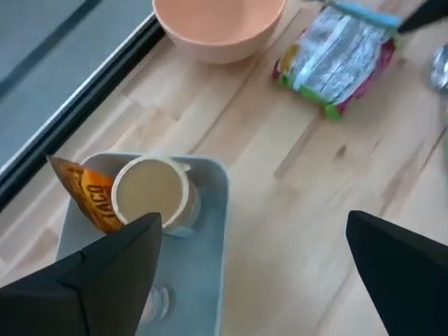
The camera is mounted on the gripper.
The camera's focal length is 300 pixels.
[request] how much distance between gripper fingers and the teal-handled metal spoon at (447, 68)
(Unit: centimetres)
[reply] 37.2
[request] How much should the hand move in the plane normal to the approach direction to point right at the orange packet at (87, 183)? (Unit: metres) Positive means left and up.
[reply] (0.130, -0.042)
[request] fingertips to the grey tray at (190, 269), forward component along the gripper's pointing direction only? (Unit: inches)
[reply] 6.4
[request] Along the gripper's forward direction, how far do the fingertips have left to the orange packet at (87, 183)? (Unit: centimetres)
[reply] 14.0
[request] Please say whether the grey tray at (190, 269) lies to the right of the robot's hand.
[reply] nope
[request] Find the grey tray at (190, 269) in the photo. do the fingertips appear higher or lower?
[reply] higher
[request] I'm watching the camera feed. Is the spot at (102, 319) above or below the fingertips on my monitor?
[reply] below
